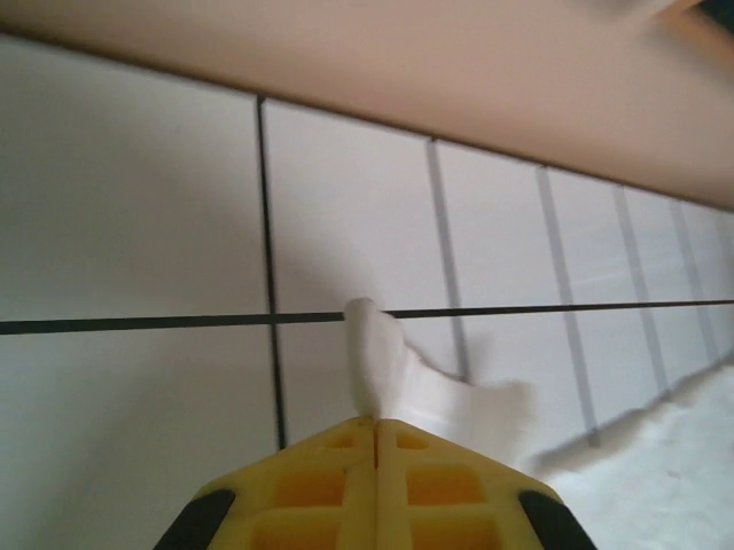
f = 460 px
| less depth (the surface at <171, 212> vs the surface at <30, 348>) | The surface at <30, 348> |
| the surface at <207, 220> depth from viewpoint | 172 mm |
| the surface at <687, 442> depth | 330 mm |
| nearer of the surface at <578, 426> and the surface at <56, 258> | The surface at <56, 258> |
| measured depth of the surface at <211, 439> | 156 mm |
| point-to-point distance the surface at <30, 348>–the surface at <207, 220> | 70 mm |
